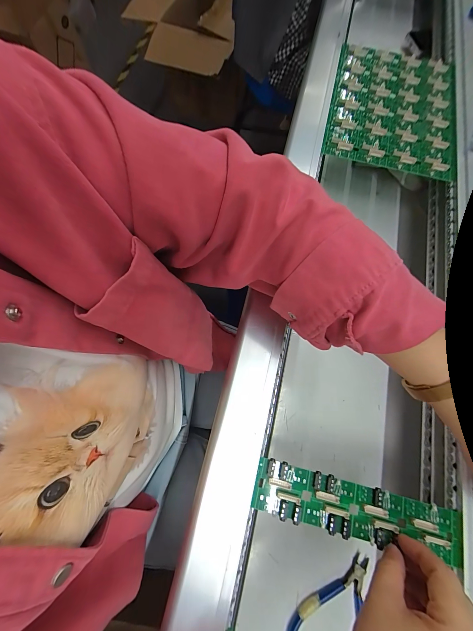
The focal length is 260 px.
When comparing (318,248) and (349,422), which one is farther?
(349,422)

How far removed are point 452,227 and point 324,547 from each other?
43.1cm

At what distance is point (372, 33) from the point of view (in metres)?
0.721

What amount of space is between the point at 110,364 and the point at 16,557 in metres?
0.119

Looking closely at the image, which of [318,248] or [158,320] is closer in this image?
[318,248]

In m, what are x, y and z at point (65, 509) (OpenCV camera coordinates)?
(-0.122, 0.138, 0.182)

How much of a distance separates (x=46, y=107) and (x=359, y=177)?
0.511m

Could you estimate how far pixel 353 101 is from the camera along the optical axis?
0.393 m

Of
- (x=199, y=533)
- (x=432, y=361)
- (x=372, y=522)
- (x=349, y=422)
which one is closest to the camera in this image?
(x=432, y=361)

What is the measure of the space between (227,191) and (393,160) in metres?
0.330

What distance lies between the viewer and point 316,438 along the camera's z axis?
34.0 centimetres

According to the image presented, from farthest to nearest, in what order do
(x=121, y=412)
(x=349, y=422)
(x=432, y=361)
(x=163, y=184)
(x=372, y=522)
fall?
(x=349, y=422), (x=372, y=522), (x=121, y=412), (x=432, y=361), (x=163, y=184)

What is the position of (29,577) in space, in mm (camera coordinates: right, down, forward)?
(-123, 156, 152)

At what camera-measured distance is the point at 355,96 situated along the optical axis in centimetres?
39.6

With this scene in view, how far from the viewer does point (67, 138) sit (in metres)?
0.119

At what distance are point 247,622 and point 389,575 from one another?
20.7 centimetres

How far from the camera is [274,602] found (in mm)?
290

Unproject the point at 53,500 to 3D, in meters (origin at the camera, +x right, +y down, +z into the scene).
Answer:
(-0.125, 0.126, 0.175)

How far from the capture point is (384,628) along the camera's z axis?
0.158 metres

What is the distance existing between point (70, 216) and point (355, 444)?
0.381 metres

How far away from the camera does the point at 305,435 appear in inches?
13.46

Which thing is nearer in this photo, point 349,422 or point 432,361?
point 432,361

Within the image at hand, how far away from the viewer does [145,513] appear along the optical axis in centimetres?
29.6
